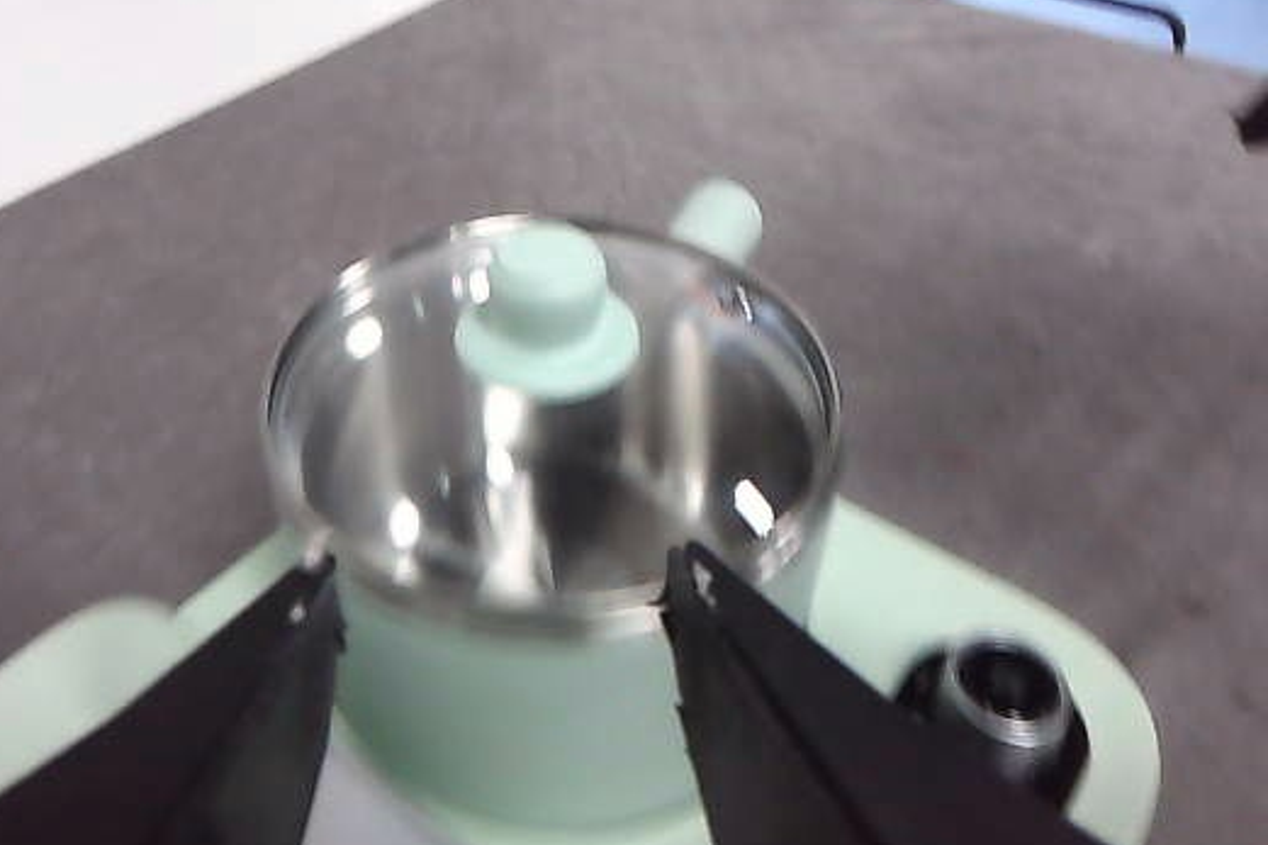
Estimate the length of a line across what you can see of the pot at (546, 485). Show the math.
Physical size ≈ 18.1 cm
Edges: (492, 217), (661, 810)
Size in pixels = √((661 - 492)² + (810 - 217)²) = 617 px
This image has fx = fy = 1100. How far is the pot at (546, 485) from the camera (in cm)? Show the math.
Distance = focal length × physical size / size in pixels = 1100 × 18.1 / 617 = 32.3 cm
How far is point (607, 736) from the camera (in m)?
0.272
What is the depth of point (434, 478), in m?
0.350
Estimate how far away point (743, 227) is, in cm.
42.3
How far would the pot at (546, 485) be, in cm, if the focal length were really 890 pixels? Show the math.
Distance = focal length × physical size / size in pixels = 890 × 18.1 / 617 = 26.1 cm
